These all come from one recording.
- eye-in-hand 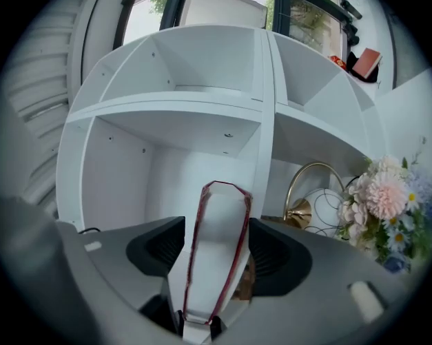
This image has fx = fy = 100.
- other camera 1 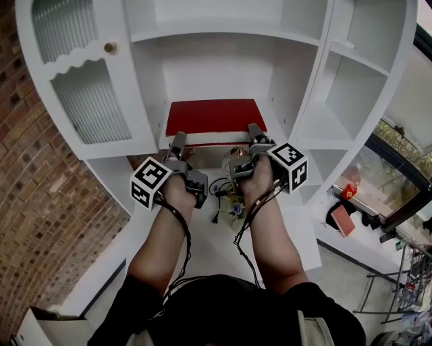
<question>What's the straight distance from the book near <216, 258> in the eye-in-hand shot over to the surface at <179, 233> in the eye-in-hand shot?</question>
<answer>54 millimeters</answer>
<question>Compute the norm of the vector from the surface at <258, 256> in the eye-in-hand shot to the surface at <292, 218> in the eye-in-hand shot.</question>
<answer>181 millimeters</answer>
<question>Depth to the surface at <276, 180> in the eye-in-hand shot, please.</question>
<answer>344 millimeters</answer>
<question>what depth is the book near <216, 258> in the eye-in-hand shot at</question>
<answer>95 millimeters</answer>
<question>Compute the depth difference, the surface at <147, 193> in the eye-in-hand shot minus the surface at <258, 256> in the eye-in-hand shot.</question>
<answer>291 millimeters</answer>
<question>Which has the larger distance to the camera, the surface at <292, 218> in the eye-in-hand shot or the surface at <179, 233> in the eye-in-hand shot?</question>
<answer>the surface at <292, 218> in the eye-in-hand shot</answer>
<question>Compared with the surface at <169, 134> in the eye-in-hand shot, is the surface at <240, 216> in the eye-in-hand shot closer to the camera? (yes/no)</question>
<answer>yes</answer>
